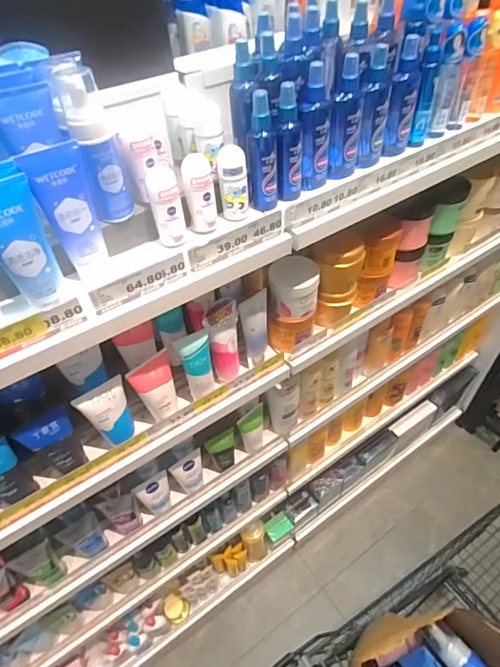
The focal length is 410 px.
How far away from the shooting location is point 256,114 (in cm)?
56.7

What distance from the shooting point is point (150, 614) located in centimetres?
139.7

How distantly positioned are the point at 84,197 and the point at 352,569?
1.768 metres

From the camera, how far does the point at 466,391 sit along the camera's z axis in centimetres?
189.5

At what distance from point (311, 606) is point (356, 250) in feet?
4.991

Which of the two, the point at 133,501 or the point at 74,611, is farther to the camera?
the point at 74,611

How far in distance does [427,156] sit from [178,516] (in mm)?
936

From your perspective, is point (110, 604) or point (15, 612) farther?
point (110, 604)

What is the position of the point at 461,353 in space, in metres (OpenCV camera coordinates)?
(0.850, 0.079, 1.669)

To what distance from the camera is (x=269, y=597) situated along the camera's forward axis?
5.519 feet

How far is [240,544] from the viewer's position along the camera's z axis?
4.818 ft

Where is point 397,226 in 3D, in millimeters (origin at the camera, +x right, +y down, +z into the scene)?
(290, -210, 815)

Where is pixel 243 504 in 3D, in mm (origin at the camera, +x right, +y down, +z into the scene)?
(-21, 528, 1283)

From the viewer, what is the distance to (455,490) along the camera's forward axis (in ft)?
6.802

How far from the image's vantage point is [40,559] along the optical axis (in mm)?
838

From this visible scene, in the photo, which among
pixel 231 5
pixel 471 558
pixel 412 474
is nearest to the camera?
pixel 231 5

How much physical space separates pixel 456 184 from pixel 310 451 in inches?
33.83

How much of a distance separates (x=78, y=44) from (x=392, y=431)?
154.5cm

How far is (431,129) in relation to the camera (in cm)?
79.5

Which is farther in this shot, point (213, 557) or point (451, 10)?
point (213, 557)

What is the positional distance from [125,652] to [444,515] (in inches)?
60.11

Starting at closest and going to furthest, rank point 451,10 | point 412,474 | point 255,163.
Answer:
1. point 255,163
2. point 451,10
3. point 412,474

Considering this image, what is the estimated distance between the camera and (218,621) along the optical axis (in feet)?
5.458
